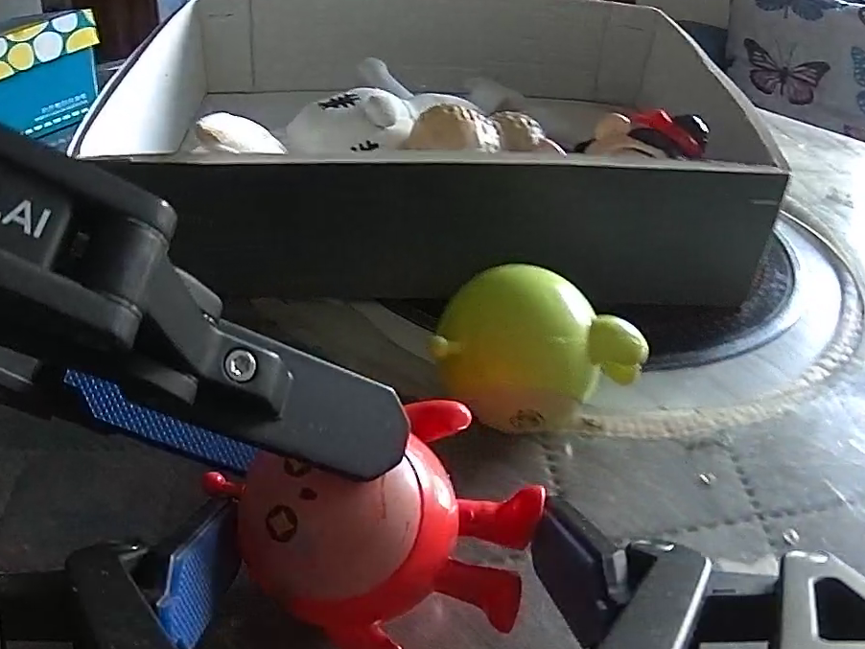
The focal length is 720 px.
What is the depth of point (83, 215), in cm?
8.0
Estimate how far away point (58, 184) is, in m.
0.076
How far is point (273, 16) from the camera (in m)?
0.375
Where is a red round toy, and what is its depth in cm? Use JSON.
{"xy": [340, 551], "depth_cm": 11.8}
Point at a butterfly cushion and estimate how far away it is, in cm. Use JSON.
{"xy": [863, 71], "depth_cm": 122.6}
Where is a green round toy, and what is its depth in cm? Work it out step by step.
Location: (522, 347)
Edge pixels: (451, 300), (589, 396)
Size in pixels = sqrt((589 - 451)^2 + (396 - 300)^2) = 168 px
True size ≈ 4.8 cm
Distance from the camera = focal length * true size / size in pixels = 720 * 4.8 / 168 = 20.6 cm
